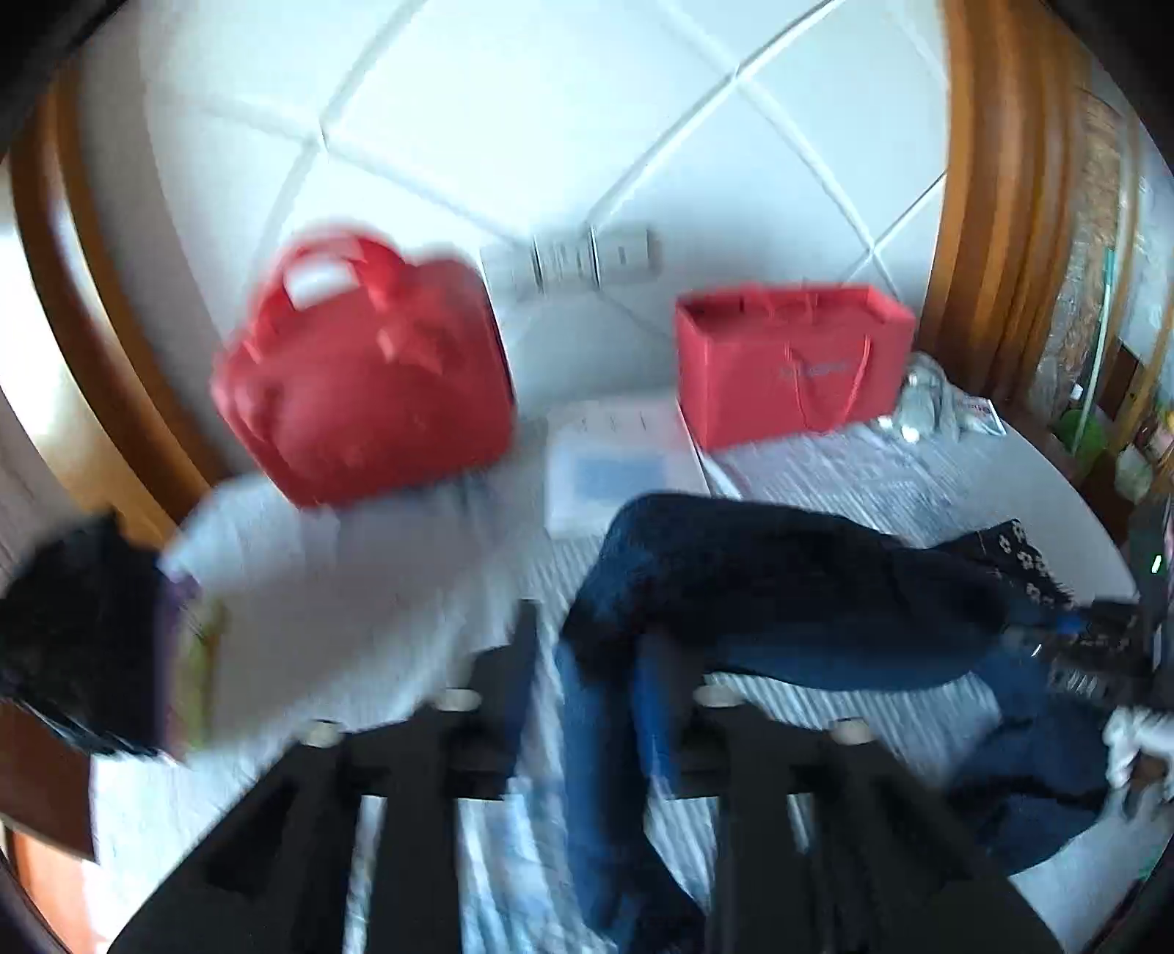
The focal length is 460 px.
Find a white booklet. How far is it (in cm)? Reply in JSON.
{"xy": [617, 463], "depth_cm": 48.6}
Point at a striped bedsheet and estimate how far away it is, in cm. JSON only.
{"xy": [844, 463], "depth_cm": 46.2}
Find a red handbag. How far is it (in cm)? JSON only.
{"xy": [367, 368], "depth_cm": 35.7}
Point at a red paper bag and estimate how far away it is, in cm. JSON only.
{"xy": [793, 360], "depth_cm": 40.5}
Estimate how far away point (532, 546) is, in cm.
44.0
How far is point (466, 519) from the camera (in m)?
0.472
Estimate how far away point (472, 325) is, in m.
0.381
